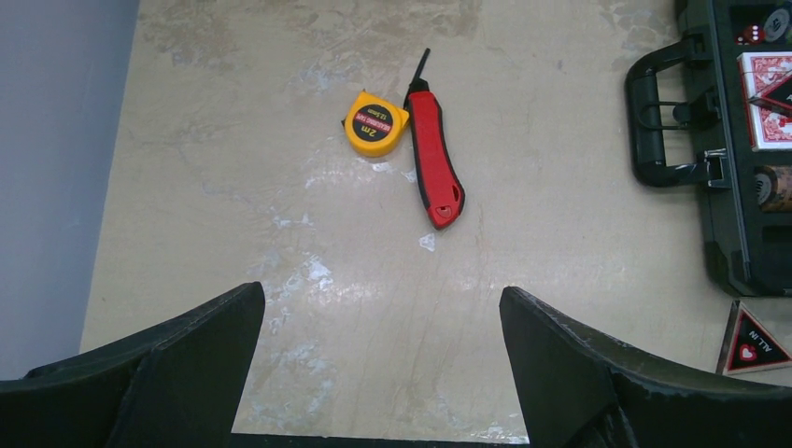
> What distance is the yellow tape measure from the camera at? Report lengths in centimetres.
approx. 39.8 centimeters
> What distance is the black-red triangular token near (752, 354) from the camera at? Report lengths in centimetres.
approx. 35.2 centimeters
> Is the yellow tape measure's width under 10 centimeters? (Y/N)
Y
